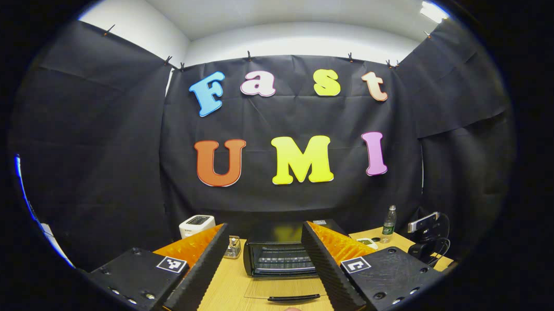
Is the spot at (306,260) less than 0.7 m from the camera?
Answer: yes
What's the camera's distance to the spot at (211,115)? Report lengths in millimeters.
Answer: That's 951 mm.
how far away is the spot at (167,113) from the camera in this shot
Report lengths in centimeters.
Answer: The depth is 90.1 cm.
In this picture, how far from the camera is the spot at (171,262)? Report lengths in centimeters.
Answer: The depth is 5.9 cm.
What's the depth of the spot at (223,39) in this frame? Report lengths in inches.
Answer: Somewhere near 49.8 in.
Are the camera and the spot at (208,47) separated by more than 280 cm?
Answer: no
